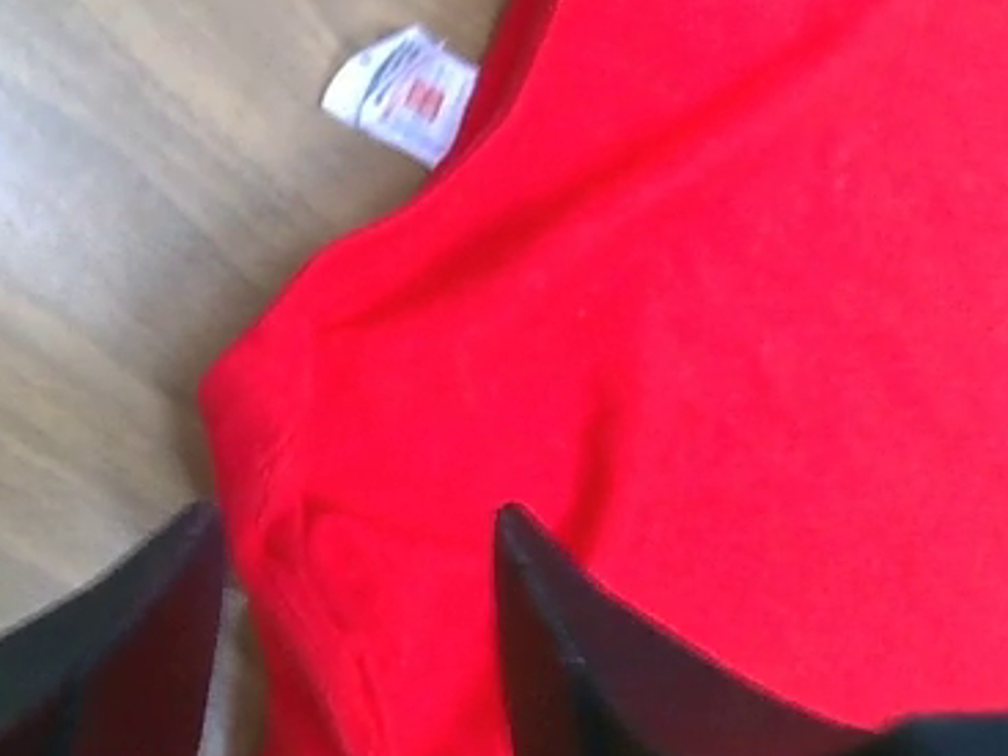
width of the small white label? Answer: 2.8 cm
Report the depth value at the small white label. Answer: 23.2 cm
